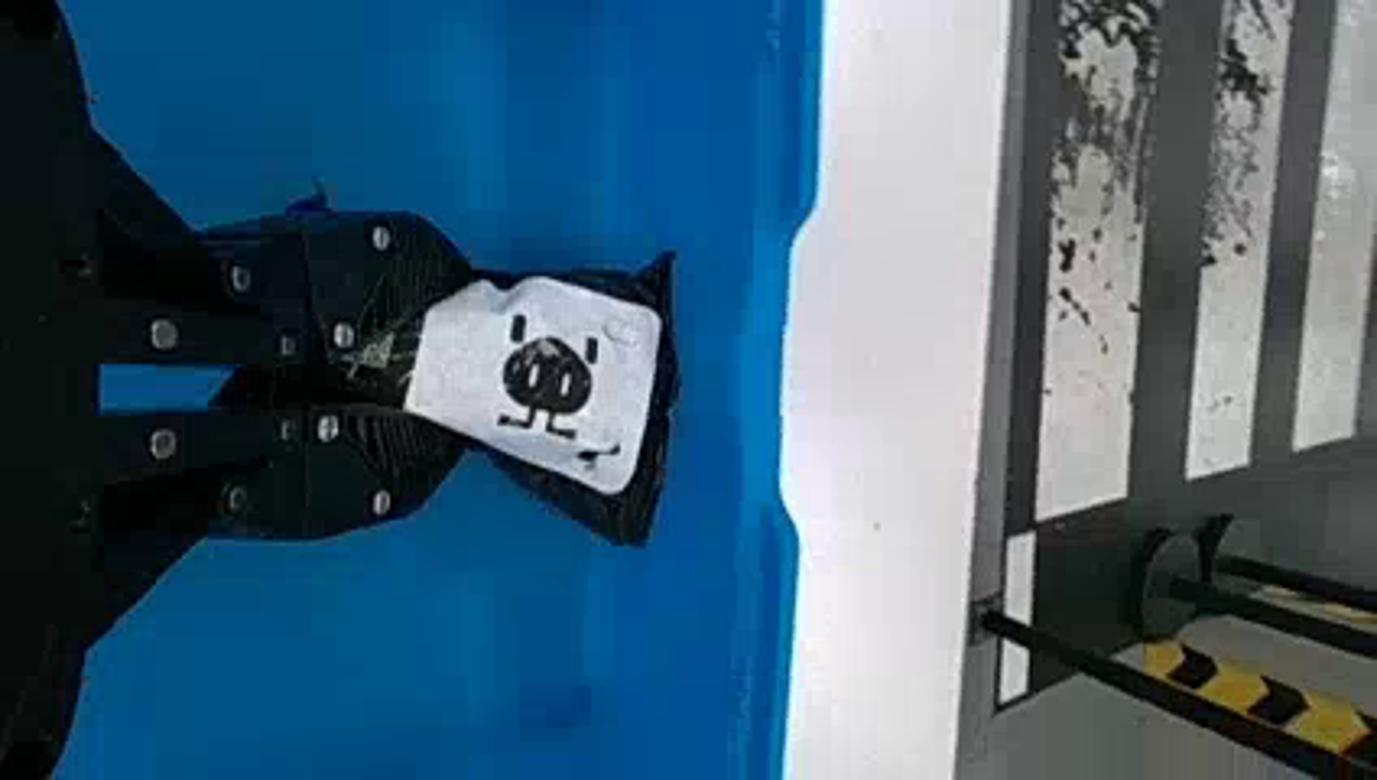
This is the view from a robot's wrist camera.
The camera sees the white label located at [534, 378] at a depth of 178 millimeters.
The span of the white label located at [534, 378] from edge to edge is 60 millimeters.
